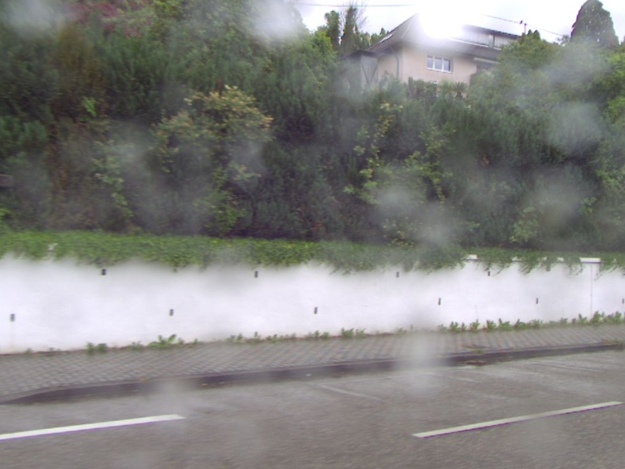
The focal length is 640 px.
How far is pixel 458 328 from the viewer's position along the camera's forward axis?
555 inches

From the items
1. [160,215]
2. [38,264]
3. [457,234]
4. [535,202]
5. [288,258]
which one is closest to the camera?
[38,264]

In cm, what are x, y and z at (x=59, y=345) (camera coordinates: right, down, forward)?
(-391, 165, 968)

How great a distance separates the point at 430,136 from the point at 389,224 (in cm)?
221

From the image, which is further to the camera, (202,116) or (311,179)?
(311,179)

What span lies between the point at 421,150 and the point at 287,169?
117 inches

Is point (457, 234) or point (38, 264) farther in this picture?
point (457, 234)

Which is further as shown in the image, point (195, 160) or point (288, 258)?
point (288, 258)

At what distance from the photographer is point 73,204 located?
1013 cm

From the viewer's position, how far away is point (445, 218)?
14.4 m

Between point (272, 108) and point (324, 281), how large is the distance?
3.32m

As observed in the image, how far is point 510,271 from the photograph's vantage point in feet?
50.0

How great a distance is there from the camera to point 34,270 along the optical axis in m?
9.52

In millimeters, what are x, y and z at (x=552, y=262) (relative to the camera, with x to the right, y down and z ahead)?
(5832, 675, 16064)

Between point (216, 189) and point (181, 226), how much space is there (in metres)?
0.90

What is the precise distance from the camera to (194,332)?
11.0 m

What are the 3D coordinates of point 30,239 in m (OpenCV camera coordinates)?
(-4.24, 0.07, 9.42)

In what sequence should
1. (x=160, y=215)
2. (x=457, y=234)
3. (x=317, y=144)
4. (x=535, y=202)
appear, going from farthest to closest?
(x=535, y=202), (x=457, y=234), (x=317, y=144), (x=160, y=215)

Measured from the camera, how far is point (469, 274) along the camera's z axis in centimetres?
1454

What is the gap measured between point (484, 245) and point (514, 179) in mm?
2033

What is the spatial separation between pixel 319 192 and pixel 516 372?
647 cm

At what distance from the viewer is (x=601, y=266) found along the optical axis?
17.1 m

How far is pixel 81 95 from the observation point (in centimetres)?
1007
